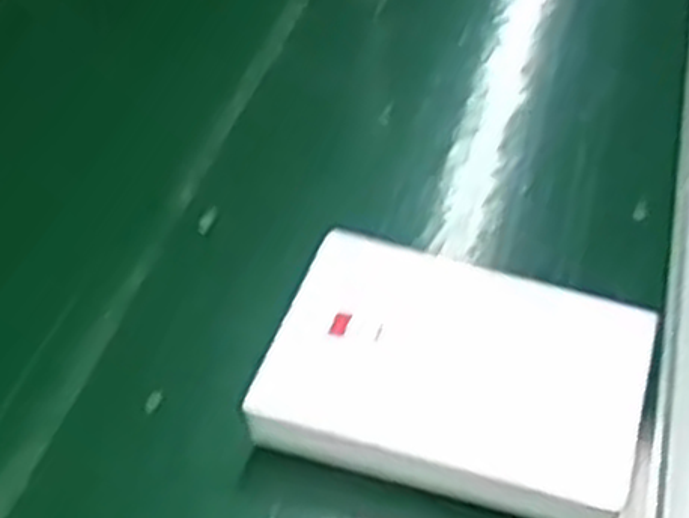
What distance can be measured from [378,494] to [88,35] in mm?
1812

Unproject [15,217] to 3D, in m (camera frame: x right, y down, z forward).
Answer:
(-0.647, -0.085, 2.340)

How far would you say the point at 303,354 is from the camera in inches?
17.88

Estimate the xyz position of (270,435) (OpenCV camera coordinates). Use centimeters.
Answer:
(-2.7, 6.6, 44.2)

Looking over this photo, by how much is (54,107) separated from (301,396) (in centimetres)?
189.3

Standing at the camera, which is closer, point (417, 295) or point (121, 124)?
point (417, 295)

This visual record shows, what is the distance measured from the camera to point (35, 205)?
2337mm

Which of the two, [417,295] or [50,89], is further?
[50,89]

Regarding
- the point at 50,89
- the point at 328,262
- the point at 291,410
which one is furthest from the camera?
the point at 50,89

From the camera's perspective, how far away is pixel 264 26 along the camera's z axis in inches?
80.19

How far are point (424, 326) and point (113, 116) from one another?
1.84 m

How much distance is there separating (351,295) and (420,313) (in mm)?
29

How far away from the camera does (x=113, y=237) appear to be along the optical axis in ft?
7.81

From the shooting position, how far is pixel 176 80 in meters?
2.15

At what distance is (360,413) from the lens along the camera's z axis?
435 mm

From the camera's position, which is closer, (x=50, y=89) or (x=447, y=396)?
(x=447, y=396)

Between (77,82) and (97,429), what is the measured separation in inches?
70.48

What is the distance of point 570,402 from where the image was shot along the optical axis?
439 millimetres

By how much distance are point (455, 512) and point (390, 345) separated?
0.224 ft

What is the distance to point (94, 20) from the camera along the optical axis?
2.10m

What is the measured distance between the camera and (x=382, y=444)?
428 millimetres

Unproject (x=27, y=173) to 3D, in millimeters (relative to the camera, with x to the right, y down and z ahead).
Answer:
(-616, -169, 2305)

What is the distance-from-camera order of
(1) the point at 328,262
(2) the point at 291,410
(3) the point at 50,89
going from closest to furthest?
(2) the point at 291,410 → (1) the point at 328,262 → (3) the point at 50,89
